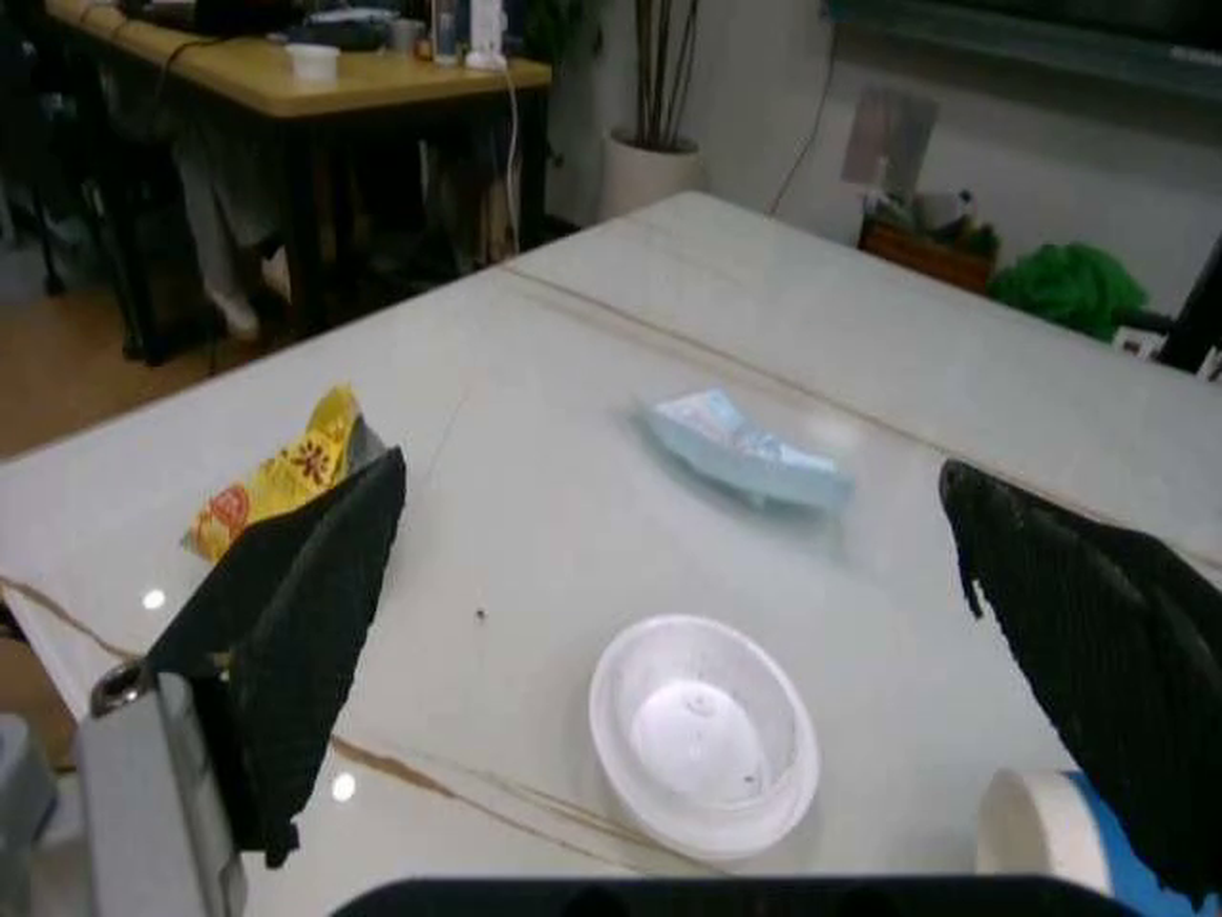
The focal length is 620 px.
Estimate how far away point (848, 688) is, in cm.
29.3
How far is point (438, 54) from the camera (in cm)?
145.1
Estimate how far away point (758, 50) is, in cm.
229.1
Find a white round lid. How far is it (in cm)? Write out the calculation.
Location: (703, 732)
Edge pixels: (621, 799), (782, 671)
Apparent span = √((782 - 621)² + (799 - 671)²) = 206 px
Real span ≈ 8.7 cm
Distance from the camera = focal length × real span / apparent span = 620 × 8.7 / 206 = 26.2 cm
